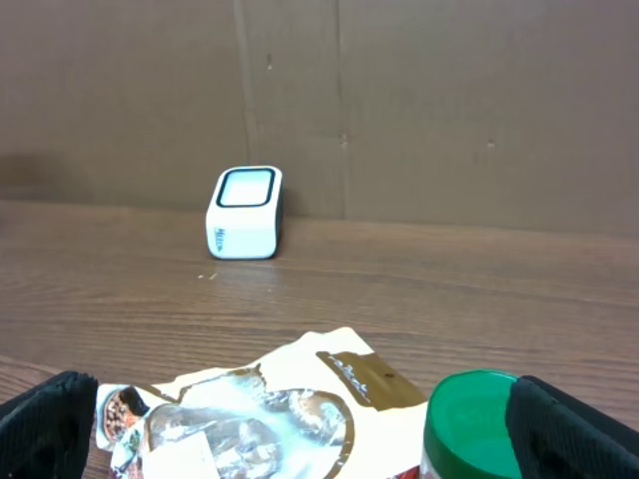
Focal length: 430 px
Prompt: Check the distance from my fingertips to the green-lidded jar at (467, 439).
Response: About 14.2 cm.

